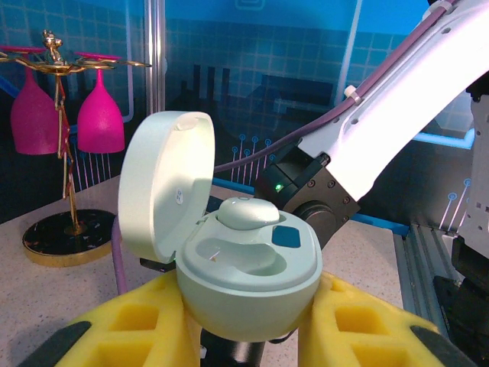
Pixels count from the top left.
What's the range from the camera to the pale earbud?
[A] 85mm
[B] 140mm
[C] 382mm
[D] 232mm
[A] 85mm
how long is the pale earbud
18mm
